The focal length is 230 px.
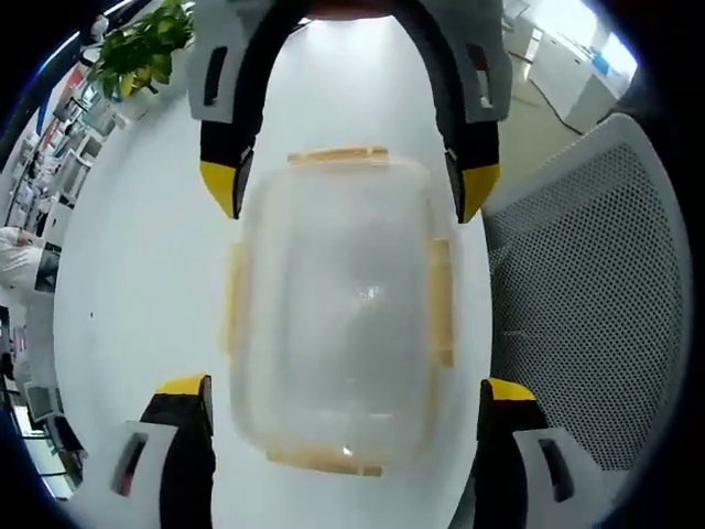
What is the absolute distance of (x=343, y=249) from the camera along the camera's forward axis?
0.616ft

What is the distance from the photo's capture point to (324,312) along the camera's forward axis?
179mm

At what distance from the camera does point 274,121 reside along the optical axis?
0.775 ft

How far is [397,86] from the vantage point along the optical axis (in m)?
0.231

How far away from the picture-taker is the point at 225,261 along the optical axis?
0.653ft

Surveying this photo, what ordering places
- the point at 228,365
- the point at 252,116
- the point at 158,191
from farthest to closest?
the point at 158,191
the point at 228,365
the point at 252,116

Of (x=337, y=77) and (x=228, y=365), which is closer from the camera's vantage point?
(x=228, y=365)

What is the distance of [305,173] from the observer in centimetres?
21.0

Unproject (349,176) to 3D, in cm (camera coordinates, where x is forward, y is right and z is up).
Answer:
(20.3, 0.1, 8.8)

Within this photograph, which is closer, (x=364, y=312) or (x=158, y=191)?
(x=364, y=312)

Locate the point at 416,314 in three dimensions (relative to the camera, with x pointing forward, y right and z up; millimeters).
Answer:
(170, 51, -32)

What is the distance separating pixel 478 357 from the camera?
0.514 feet

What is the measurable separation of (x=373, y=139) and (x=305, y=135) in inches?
2.99

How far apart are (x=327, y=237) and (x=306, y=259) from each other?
0.025 m

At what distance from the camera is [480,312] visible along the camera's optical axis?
165 millimetres

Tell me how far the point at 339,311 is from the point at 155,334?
221 mm

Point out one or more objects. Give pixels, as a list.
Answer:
- clear box (336, 314)
- grey mesh chair (585, 287)
- green plant (139, 50)
- white table (132, 277)

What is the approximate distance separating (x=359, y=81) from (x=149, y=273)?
14.76 inches
